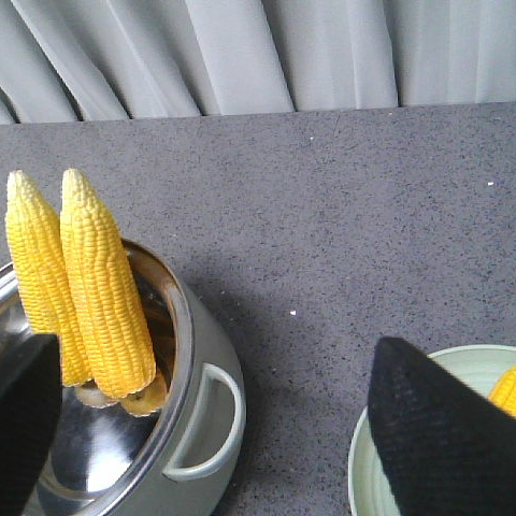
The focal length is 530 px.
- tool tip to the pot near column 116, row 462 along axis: 22.7 cm.
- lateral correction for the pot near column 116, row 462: Left.
